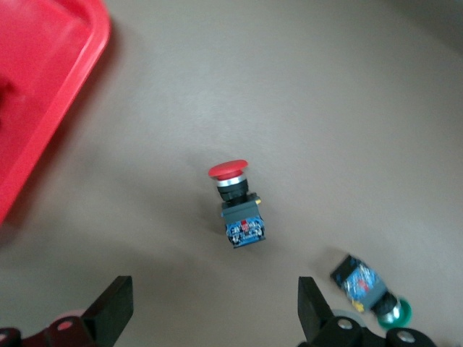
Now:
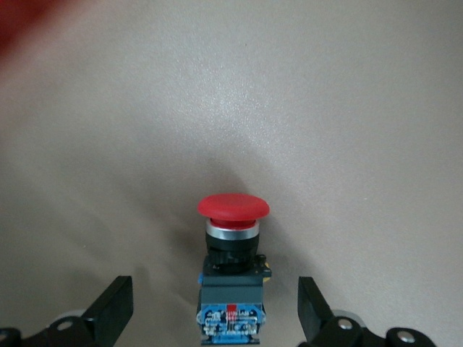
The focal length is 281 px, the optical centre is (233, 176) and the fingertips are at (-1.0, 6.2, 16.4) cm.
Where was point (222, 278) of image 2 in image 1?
[233, 207]
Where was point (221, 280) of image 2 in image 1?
[233, 208]
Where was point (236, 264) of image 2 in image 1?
[239, 198]
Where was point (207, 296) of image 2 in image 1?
[229, 220]
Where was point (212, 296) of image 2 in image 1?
[231, 218]
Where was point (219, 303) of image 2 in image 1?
[236, 221]
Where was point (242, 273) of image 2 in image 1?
[244, 202]
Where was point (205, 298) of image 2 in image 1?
[227, 221]
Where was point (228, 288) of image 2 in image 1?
[238, 212]
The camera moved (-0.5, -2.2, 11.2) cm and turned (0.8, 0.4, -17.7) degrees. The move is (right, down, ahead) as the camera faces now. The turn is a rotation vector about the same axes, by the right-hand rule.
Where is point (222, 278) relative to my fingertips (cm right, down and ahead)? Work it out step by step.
Same point in image 1: (233, 207)
Lens distortion: small
Without the rotation = (233, 207) rotated by (-0.8, -0.4, 17.7) degrees = (221, 209)
Shift in y = 209 - 278 = -69 px
Pixels from centre = 209 - 176 = 33 px
Depth = (focal length * move down - pixels from centre * move ahead) / shift = (281 * (-2.2) - 33 * 11.2) / (-69) = (-618.2 - 369.6) / (-69) = -987.8 / (-69) = 14.3 cm
Right of the camera = (x - centre x) * depth / focal length = (222 - 233) * 14.3 / 281 = -0.6 cm
Down from the camera = (y - centre y) * depth / focal length = (278 - 176) * 14.3 / 281 = 5.2 cm
From the fingertips = (right, down, depth) - fingertips = (-0.6, 5.2, 14.3) - (-1.0, 6.2, 16.4) = (0.4, -1.0, -2.1) cm
Would closing now pinch that exact spot? maybe
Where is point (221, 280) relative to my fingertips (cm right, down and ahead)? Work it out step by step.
Same point in image 1: (233, 208)
Lens distortion: small
Without the rotation = (233, 208) rotated by (-0.8, -0.4, 17.7) degrees = (221, 210)
Shift in y = 210 - 280 = -70 px
Pixels from centre = 210 - 176 = 34 px
Depth = (focal length * move down - pixels from centre * move ahead) / shift = (281 * (-2.2) - 34 * 11.2) / (-70) = (-618.2 - 380.8) / (-70) = -999 / (-70) = 14.3 cm
Right of the camera = (x - centre x) * depth / focal length = (221 - 233) * 14.3 / 281 = -0.6 cm
Down from the camera = (y - centre y) * depth / focal length = (280 - 176) * 14.3 / 281 = 5.3 cm
From the fingertips = (right, down, depth) - fingertips = (-0.6, 5.3, 14.3) - (-1.0, 6.2, 16.4) = (0.4, -0.9, -2.1) cm
Would closing now pinch that exact spot? maybe
